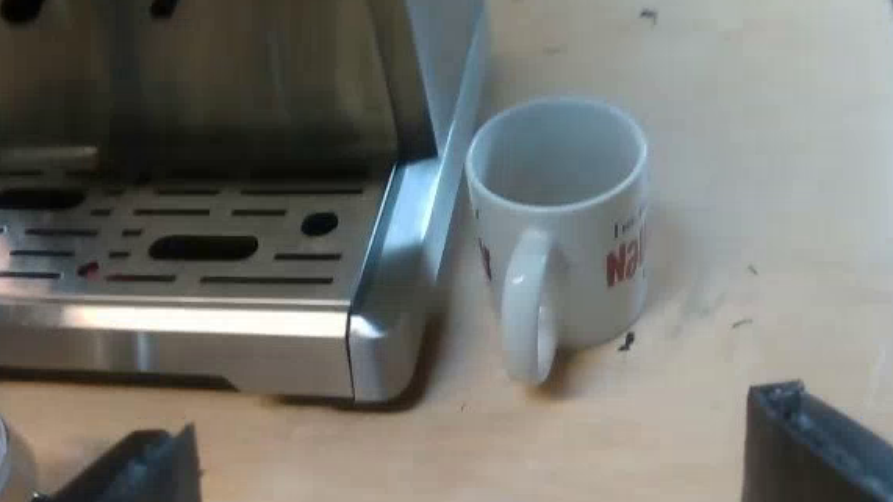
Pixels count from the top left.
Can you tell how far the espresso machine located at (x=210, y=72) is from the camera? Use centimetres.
About 49.1 centimetres
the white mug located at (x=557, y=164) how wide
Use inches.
About 3.0 inches
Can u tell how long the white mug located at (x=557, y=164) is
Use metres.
About 0.120 metres
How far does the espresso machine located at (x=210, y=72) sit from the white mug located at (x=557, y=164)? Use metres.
About 0.184 metres
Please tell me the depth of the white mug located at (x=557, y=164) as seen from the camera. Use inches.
About 18.5 inches
